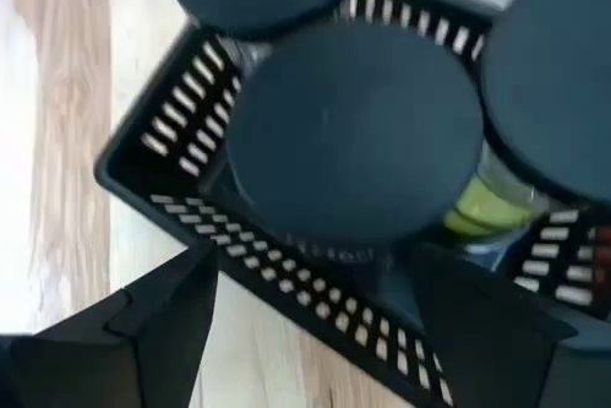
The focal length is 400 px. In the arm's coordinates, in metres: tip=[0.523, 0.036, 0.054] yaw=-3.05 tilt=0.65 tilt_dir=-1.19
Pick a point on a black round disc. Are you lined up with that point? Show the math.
Black round disc: pixel (356, 130)
Going straight down, the gripper lands at: (316, 257)
Error right in the image: about 0.013 m
Error up in the image: about 0.019 m
Image right, in the arm's axes = (cos(yaw), sin(yaw)) = (cos(-3.05), sin(-3.05)) = (-0.996, -0.091)
Image up, in the arm's axes = (-sin(yaw), cos(yaw)) = (0.091, -0.996)
Move = error right * image right + error up * image up = 0.013 * (-0.996, -0.091) + 0.019 * (0.091, -0.996) = (-0.011, -0.020) m
New position = tip + move = (0.523, 0.036) + (-0.011, -0.020) = (0.512, 0.016) m
Distance to move = sqrt((-0.011)^2 + (-0.020)^2) = 0.023 m
Lined up (within 0.02 m)? 0.023 >= 0.02, so no
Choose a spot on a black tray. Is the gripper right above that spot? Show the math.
Black tray: pixel (161, 168)
Going straight down, the gripper lands at: (316, 257)
Error right in the image: about -0.062 m
Error up in the image: about 0.038 m
Image right, in the arm's axes = (cos(yaw), sin(yaw)) = (cos(-3.05), sin(-3.05)) = (-0.996, -0.091)
Image up, in the arm's axes = (-sin(yaw), cos(yaw)) = (0.091, -0.996)
Move = error right * image right + error up * image up = -0.062 * (-0.996, -0.091) + 0.038 * (0.091, -0.996) = (0.065, -0.032) m
New position = tip + move = (0.523, 0.036) + (0.065, -0.032) = (0.588, 0.004) m
Distance to move = sqrt(0.065^2 + (-0.032)^2) = 0.072 m
Lined up (within 0.02 m)? 0.072 >= 0.02, so no
